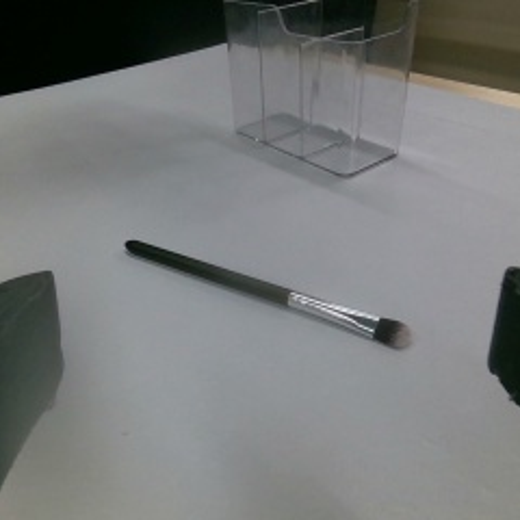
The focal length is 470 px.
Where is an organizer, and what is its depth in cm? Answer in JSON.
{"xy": [319, 50], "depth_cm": 28.2}
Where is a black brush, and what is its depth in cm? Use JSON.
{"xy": [382, 330], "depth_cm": 19.3}
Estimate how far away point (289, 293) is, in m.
0.216
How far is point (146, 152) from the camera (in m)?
0.374
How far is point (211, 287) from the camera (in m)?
0.232
